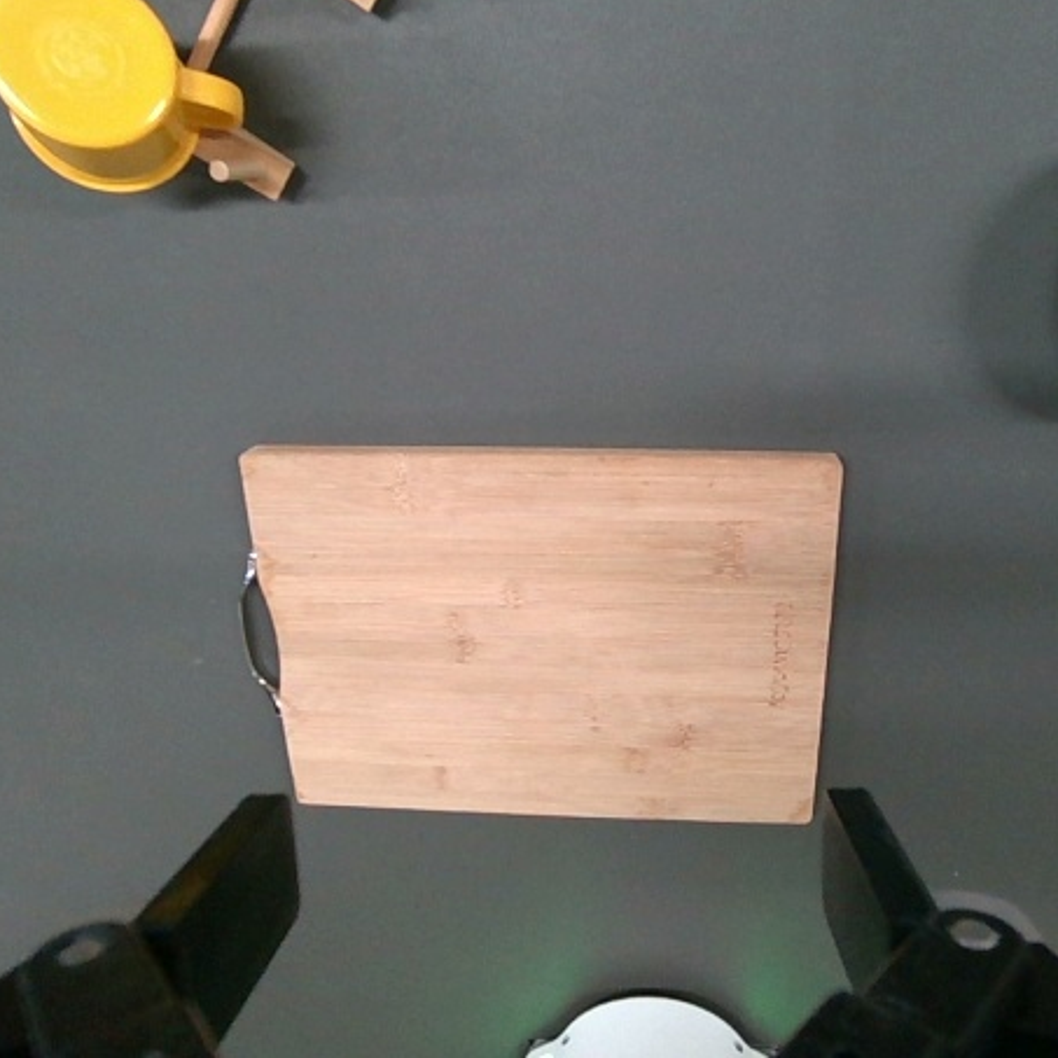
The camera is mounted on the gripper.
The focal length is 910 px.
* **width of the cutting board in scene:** 32.6 centimeters
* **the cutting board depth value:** 52.6 centimeters
